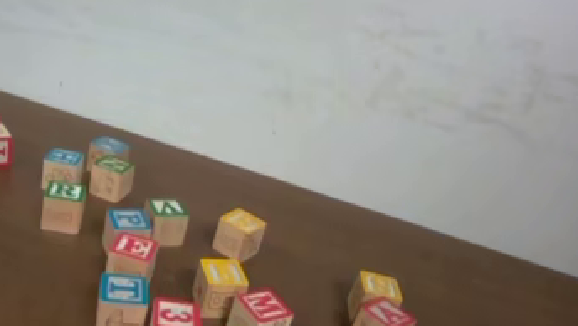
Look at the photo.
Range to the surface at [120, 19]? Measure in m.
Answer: ~0.603 m
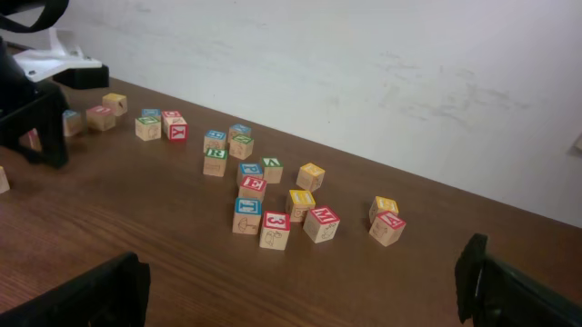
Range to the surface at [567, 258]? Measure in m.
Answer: ~0.456 m
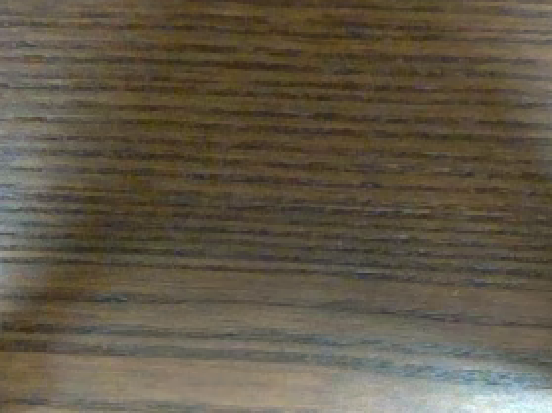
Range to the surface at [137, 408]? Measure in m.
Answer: ~0.099 m
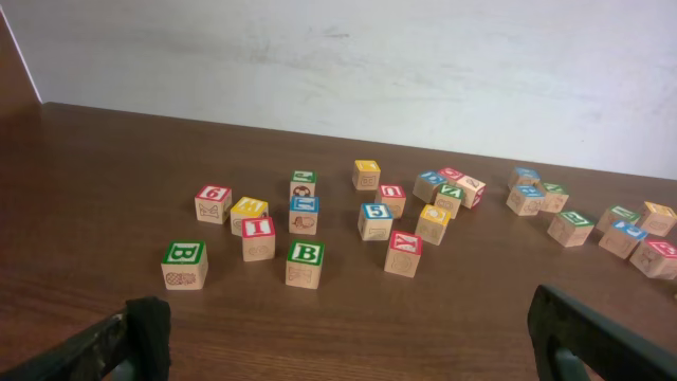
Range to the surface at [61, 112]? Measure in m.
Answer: ~0.584 m
